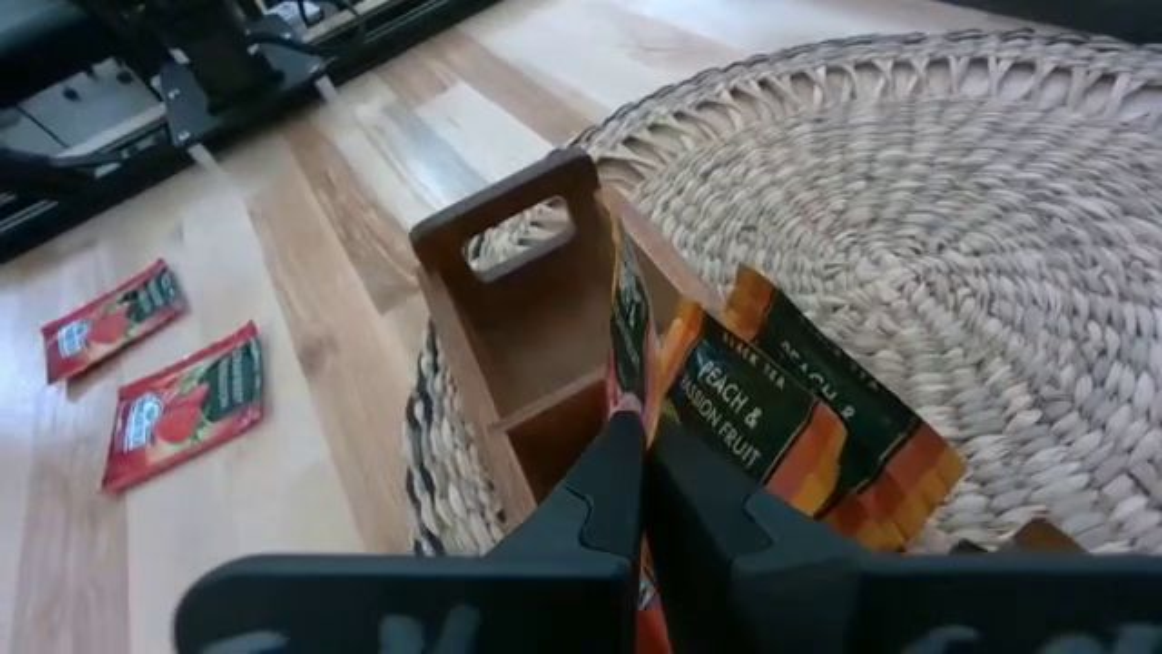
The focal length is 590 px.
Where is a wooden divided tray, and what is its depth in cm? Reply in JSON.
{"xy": [518, 311], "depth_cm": 22.8}
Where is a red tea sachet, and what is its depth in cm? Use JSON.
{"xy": [187, 407], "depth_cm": 27.4}
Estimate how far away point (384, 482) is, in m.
0.22
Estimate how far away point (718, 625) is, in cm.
6.4
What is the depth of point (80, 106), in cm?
69.5
